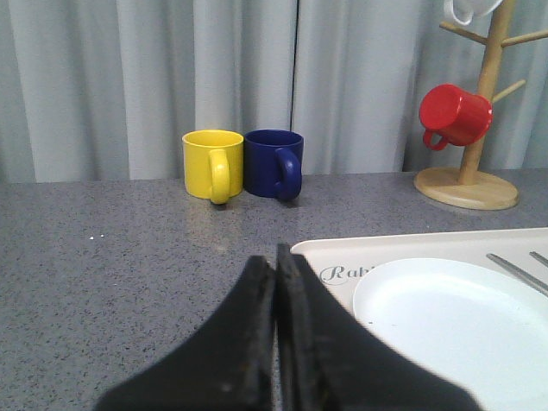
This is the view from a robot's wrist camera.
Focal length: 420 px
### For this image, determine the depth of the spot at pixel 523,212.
23.8 inches

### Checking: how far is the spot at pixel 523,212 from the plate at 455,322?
12.0 inches

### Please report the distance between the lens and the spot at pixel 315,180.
27.3 inches

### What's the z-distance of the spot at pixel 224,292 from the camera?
16.3 inches

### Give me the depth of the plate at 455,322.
15.1 inches

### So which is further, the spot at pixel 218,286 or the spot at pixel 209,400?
The spot at pixel 218,286

